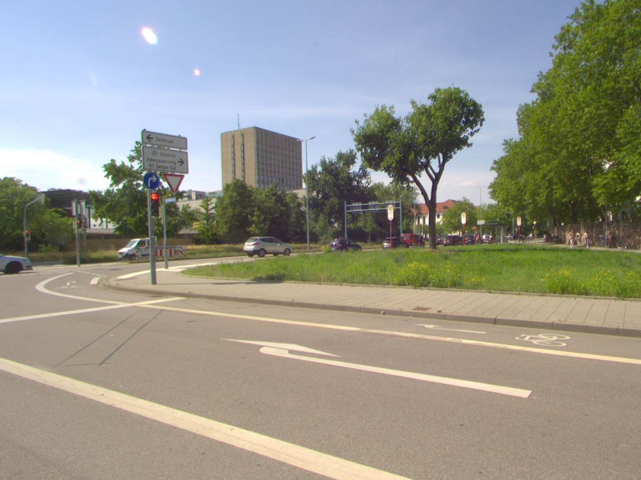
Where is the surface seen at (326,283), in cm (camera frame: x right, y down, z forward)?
(20, 134, 1403)

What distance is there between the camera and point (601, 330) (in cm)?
707

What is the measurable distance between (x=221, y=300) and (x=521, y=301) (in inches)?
309

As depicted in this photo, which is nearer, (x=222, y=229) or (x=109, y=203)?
(x=109, y=203)

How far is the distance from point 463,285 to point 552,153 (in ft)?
97.4

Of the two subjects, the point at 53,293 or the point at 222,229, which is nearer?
the point at 53,293

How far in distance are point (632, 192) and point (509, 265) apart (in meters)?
20.1

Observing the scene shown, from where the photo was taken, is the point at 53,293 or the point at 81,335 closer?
the point at 81,335

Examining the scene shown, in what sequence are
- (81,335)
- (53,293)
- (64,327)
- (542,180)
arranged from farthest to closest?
(542,180) > (53,293) > (64,327) > (81,335)

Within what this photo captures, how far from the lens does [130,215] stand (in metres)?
56.5

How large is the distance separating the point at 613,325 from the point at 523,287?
3.82 m

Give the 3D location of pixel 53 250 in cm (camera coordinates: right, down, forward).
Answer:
(-3160, 122, 5552)

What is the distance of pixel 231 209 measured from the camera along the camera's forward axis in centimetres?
7351

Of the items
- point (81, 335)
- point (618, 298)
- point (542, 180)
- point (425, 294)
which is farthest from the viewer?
point (542, 180)

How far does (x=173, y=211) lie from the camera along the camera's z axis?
60.4m

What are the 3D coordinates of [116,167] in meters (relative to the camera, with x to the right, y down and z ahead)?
(-25.03, -8.65, 57.13)

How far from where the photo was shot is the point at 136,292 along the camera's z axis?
596 inches

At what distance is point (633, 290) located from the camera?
935 cm

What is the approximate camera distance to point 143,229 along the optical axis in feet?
185

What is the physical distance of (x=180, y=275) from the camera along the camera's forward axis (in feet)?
62.5

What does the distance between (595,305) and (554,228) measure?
58.8 meters

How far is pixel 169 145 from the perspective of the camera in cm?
1645

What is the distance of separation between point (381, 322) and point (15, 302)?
10.4m
